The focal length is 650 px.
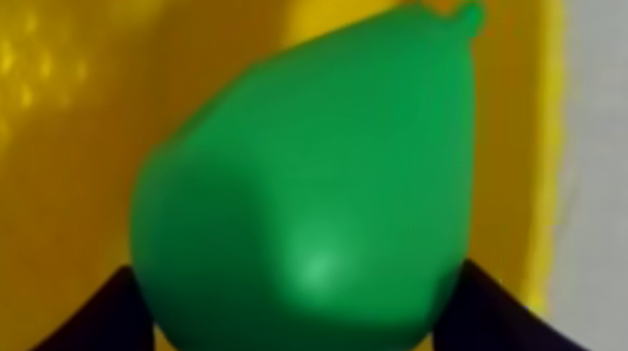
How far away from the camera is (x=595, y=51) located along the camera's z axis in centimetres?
29.5

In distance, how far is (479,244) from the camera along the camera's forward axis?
21.4 cm

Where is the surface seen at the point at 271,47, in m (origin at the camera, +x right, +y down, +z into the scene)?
(-0.019, -0.058, 0.292)

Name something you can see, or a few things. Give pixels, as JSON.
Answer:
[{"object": "pear", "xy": [303, 227]}]

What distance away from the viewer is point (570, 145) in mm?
298

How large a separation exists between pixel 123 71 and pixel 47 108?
0.157 feet

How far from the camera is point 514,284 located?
186 millimetres

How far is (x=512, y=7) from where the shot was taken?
0.198m

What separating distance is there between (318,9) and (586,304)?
0.642 feet

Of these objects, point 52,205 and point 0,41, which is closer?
point 0,41

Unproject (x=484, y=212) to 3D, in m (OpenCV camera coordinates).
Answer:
(0.057, 0.013, 0.214)

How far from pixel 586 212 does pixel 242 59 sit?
182 mm

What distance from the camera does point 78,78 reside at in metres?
0.260

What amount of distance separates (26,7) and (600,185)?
0.270 meters

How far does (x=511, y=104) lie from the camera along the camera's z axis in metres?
0.201

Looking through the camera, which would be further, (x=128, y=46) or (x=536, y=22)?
(x=128, y=46)

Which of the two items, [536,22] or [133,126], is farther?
[133,126]

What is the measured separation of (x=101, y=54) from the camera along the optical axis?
0.271 metres
